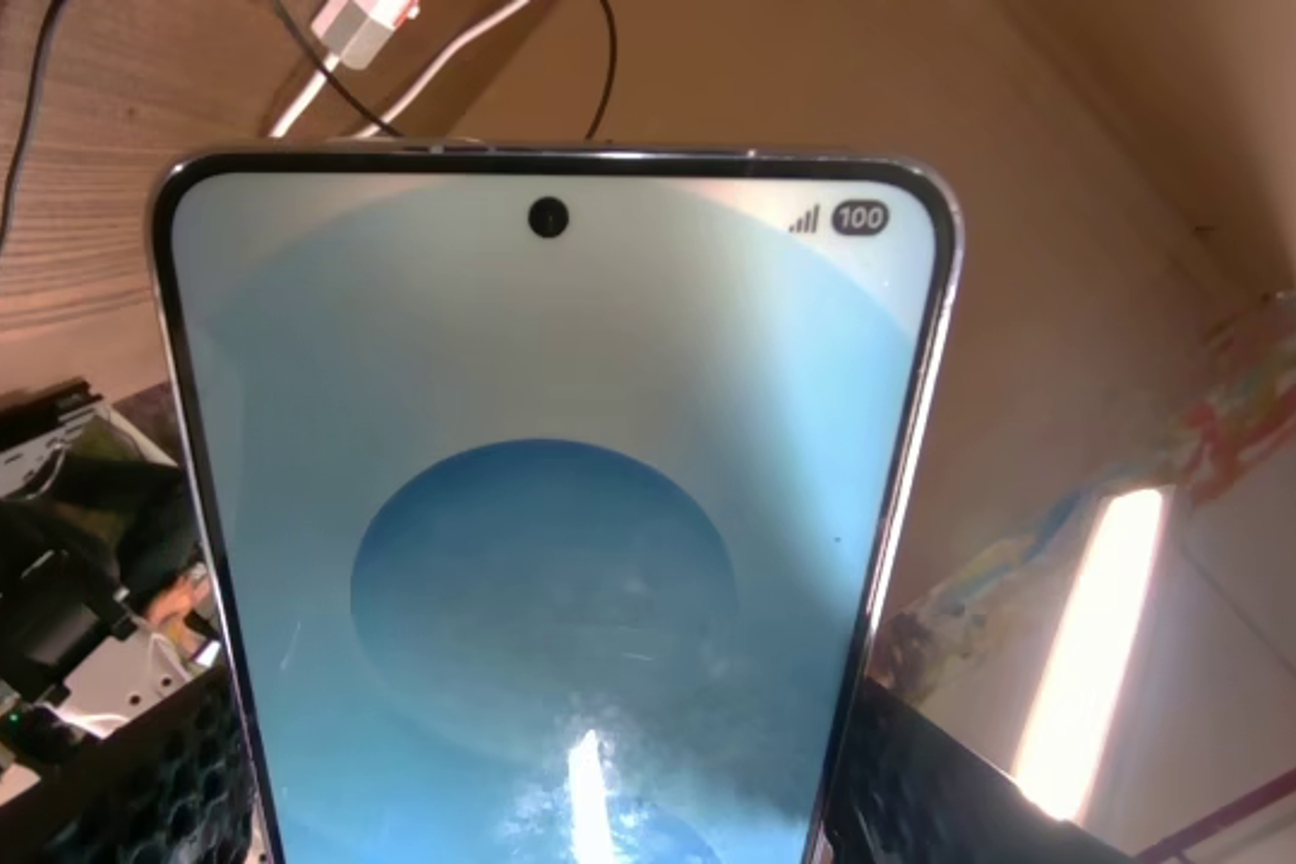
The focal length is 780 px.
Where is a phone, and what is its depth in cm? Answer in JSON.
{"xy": [555, 363], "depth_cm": 7.2}
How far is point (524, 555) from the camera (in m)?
0.080
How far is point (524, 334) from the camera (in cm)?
7.2
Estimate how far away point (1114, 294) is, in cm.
81.8
